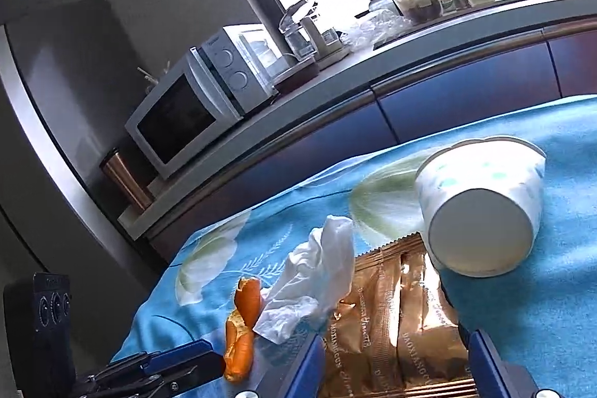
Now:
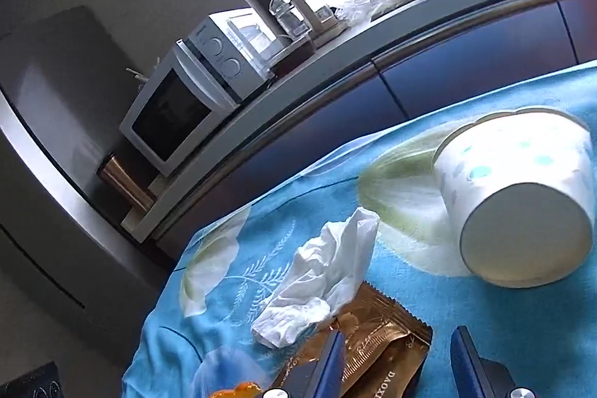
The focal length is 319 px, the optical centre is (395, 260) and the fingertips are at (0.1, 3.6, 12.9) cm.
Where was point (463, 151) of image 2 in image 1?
[438, 168]
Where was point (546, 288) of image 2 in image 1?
[499, 277]
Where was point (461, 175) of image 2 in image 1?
[434, 185]
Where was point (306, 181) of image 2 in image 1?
[304, 191]
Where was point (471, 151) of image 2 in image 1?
[444, 168]
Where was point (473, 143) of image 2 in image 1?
[447, 162]
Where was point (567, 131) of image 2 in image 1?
[525, 156]
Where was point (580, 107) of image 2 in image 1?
[544, 137]
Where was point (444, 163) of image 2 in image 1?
[422, 178]
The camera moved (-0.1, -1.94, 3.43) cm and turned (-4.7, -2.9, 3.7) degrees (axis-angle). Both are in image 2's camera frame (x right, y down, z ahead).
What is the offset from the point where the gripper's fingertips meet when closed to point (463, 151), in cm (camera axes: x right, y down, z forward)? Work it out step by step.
Same point in image 1: (438, 168)
Lens distortion: too large to triangulate
Depth by eye ≈ 13.5 cm
Right of the camera ≈ 3.1 cm
Down from the camera ≈ -4.9 cm
Offset = (right, down, depth) - fingertips = (3.1, -4.9, 13.5) - (0.1, 3.6, 12.9) = (3.0, -8.5, 0.6) cm
Between the fingers? no
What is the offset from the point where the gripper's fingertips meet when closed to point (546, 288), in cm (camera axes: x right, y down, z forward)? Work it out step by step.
Same point in image 1: (499, 277)
Lens distortion: large, but it has little effect on this depth
With the camera's turn undone = (499, 277) rotated by (4.7, 2.9, -3.7) degrees = (517, 244)
Shift in y = 244 - 288 = -44 px
Pixels from centre = 244 - 260 = -16 px
Depth = (focal length * move down - pixels from centre * move ahead) / shift = (319 * (-1.94) - (-16) * 3.43) / (-44) = (-618.86 - (-54.88)) / (-44) = -563.98 / (-44) = 12.8 cm
Right of the camera ≈ 6.6 cm
Down from the camera ≈ 1.2 cm
Offset = (right, down, depth) - fingertips = (6.6, 1.2, 12.8) - (0.1, 3.6, 12.9) = (6.5, -2.4, -0.1) cm
Between the fingers? no
